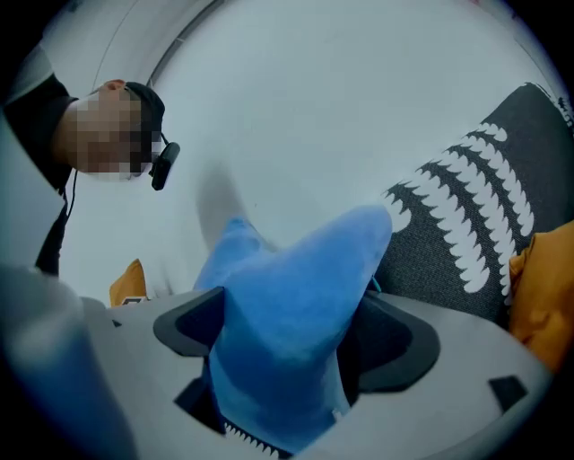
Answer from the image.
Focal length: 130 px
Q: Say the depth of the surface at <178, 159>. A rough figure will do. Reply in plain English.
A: The surface at <178, 159> sits 38 cm from the camera.
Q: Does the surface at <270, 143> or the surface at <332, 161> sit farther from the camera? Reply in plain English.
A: Out of the surface at <270, 143> and the surface at <332, 161>, the one further from the camera is the surface at <270, 143>.
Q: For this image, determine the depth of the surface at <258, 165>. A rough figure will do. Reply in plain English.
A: In this image, the depth of the surface at <258, 165> is roughly 27 cm.
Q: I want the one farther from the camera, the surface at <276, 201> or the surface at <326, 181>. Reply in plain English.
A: Between the surface at <276, 201> and the surface at <326, 181>, the object deeper in the scene is the surface at <276, 201>.
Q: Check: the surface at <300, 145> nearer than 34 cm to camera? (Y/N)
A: Y.
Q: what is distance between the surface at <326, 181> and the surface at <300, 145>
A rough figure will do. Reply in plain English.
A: The segment joining the surface at <326, 181> and the surface at <300, 145> has a length of 8 cm.
